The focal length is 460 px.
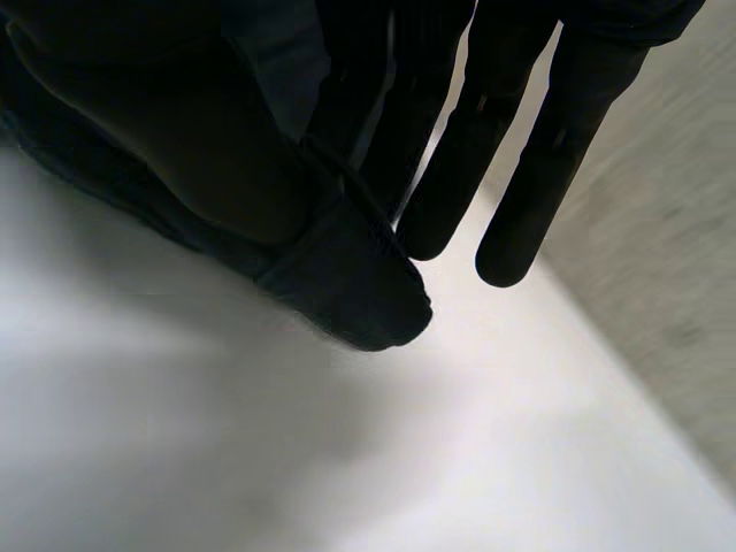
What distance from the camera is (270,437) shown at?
0.151 metres

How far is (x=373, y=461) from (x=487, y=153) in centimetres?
11.8

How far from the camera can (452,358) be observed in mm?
261

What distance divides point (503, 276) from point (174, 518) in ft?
0.363

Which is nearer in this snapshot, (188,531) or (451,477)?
(188,531)

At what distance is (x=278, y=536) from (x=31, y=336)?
3.54 inches

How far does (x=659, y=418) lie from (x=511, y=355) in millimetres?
263

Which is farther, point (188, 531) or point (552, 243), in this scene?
point (552, 243)

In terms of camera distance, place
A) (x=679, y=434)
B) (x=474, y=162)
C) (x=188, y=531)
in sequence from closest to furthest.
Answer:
(x=188, y=531) < (x=474, y=162) < (x=679, y=434)

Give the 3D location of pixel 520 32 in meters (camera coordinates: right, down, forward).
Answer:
(0.040, -0.061, 0.115)

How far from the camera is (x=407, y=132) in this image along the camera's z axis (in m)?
0.144

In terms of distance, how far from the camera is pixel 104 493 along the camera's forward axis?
0.111m

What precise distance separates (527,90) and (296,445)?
62.5 cm

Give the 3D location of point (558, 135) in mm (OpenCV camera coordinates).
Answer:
(52, -37, 121)

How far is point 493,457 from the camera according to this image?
22.2 cm

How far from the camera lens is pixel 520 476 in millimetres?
225

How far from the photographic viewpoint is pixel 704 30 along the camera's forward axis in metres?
0.503

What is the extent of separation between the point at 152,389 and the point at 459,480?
0.434ft

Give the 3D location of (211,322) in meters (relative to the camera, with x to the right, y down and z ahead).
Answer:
(-0.057, 0.019, 0.168)

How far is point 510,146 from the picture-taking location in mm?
645

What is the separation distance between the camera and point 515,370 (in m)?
0.306

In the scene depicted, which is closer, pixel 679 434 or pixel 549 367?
pixel 549 367

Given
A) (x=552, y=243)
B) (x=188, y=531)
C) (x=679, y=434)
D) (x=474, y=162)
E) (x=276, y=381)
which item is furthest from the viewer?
(x=552, y=243)
